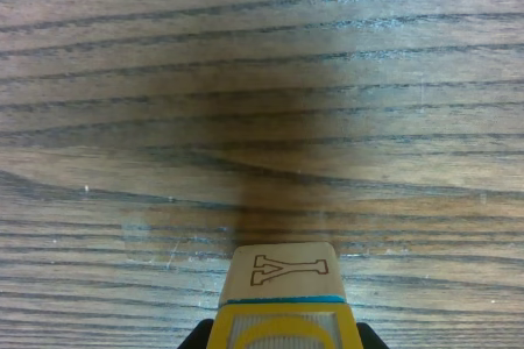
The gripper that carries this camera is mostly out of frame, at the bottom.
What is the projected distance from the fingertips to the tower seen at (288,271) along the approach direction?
Measured along the approach axis, the fingertips are short of the tower seen at (288,271) by 12 mm.
